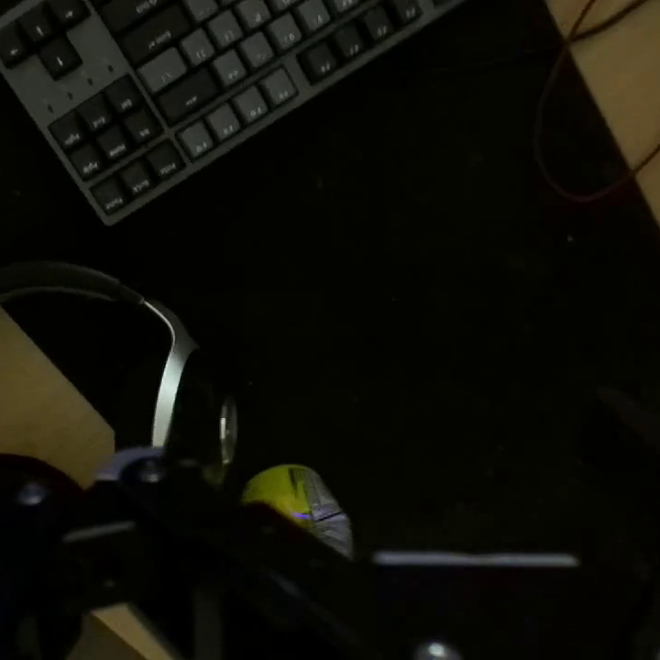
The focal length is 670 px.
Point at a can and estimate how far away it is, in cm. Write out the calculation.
Position in the image: (288, 491)
Opposite edges: (255, 474), (350, 523)
Size in the image = sqrt((350 - 255)^2 + (523 - 474)^2) = 107 px
Physical size: about 7.9 cm
Depth = focal length * physical size / size in the image = 670 * 7.9 / 107 = 49.5 cm
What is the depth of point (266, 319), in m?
0.47
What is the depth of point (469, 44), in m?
0.42
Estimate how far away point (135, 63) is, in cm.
38.3
